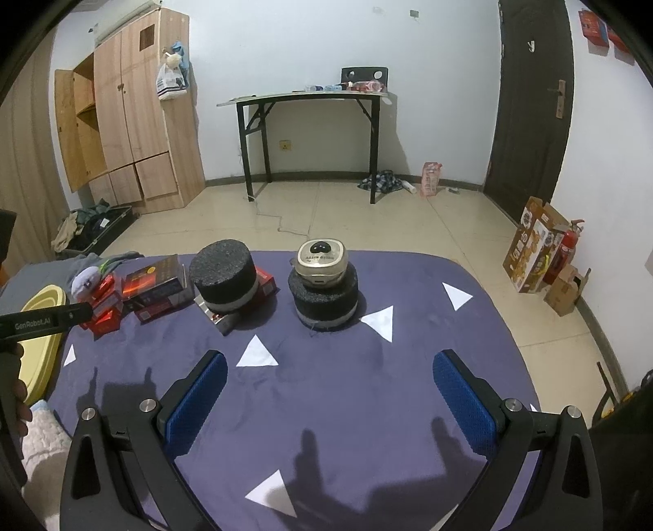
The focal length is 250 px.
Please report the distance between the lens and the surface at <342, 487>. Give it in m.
About 0.17 m

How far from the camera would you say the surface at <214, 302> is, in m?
About 0.27 m

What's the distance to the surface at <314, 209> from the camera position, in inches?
About 62 in

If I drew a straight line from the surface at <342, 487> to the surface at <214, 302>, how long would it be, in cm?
About 23 cm

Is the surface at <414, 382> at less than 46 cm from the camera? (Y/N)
Y

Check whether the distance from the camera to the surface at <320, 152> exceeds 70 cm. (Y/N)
Y

